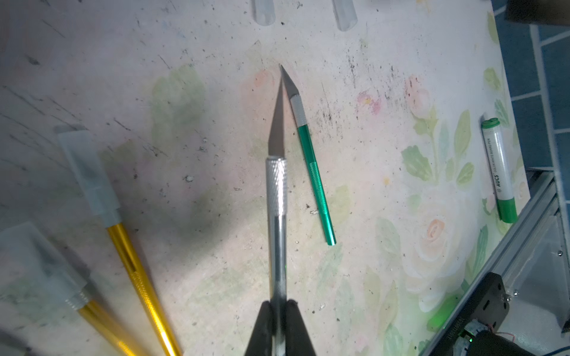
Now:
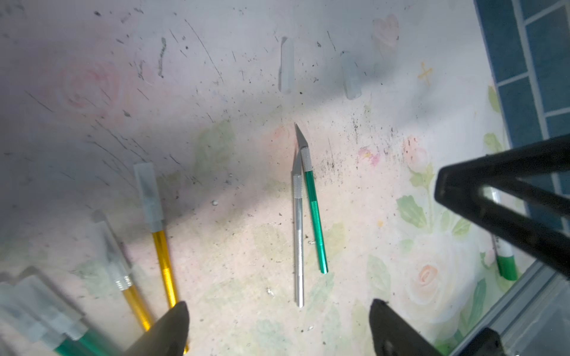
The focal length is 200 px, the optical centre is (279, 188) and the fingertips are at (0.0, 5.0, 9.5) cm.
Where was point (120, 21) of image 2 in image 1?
out of view
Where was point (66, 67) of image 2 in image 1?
out of view
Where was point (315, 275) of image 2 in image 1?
[322, 249]
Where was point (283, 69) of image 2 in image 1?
out of view
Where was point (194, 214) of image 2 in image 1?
[163, 197]
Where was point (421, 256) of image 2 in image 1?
[428, 210]
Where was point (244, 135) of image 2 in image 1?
[215, 84]
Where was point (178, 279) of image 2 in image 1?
[156, 282]
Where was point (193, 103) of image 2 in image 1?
[135, 41]
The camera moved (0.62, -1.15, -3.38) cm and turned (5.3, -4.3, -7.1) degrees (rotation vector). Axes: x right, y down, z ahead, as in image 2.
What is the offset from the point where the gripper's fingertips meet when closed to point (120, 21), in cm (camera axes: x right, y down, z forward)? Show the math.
Same point in image 1: out of view, so can't triangulate
Depth ≈ 14.0 cm
Right of the camera ≈ -11.1 cm
Down from the camera ≈ -11.0 cm
From the fingertips = (right, down, depth) - fingertips = (-11.1, -11.0, 14.0) - (0.0, 5.0, 9.5) = (-11.1, -16.0, 4.5) cm
Is that point where the fingertips would close? no
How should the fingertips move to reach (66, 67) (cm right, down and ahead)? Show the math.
Same point in image 1: out of view, so can't triangulate
Depth ≈ 13.1 cm
Right of the camera ≈ -13.9 cm
Down from the camera ≈ -7.5 cm
From the fingertips = (right, down, depth) - fingertips = (-13.9, -7.5, 13.1) - (0.0, 5.0, 9.5) = (-13.9, -12.5, 3.6) cm
Is that point where the fingertips would close? no
